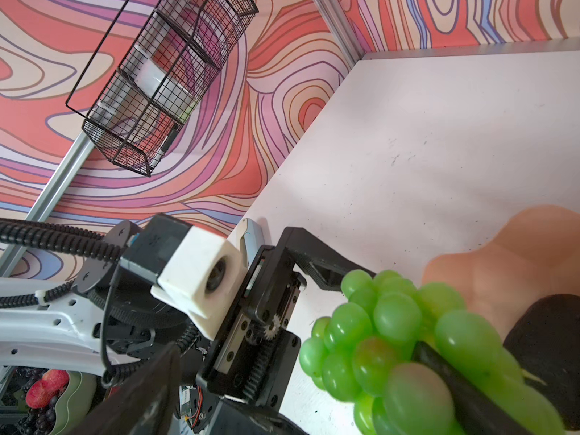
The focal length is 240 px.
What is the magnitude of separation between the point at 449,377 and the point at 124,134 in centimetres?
63.3

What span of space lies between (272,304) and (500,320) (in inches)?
8.84

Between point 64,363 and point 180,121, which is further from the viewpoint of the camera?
point 180,121

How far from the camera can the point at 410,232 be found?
13.55 inches

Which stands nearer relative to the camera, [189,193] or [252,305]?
[252,305]

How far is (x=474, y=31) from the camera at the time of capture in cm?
41.6

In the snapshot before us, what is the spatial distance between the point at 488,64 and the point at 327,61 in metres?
0.40

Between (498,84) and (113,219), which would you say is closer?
(498,84)

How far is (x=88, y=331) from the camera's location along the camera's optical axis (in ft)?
0.76

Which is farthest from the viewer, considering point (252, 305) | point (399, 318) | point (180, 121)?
point (180, 121)

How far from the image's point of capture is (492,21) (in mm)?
385

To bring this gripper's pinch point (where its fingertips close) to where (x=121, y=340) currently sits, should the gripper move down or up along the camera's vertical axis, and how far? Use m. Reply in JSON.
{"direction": "down", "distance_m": 0.060}

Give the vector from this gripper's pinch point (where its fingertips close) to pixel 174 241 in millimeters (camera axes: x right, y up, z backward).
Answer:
(-54, 39, -20)

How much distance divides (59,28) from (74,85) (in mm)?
86

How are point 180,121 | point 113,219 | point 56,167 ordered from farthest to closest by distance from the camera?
point 113,219 → point 56,167 → point 180,121

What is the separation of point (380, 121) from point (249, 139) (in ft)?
1.15

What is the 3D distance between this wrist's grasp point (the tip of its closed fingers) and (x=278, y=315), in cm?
10.5

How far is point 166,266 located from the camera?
10.9 cm

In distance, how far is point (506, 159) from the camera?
0.990 feet

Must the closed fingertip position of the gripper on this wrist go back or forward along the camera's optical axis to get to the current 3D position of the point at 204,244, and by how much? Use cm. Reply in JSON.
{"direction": "forward", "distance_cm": 2.3}

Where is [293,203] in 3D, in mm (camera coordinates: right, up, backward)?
(7, 29, -557)

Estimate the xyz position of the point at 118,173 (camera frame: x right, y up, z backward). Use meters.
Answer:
(-0.406, 0.099, -0.579)

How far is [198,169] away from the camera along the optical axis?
65.2 centimetres

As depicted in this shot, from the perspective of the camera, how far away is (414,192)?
367 mm

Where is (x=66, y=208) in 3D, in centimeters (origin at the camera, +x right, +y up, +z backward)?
(-51.8, 1.9, -56.7)

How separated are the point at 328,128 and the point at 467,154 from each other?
32.4cm

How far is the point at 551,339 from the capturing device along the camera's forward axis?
7.07 inches
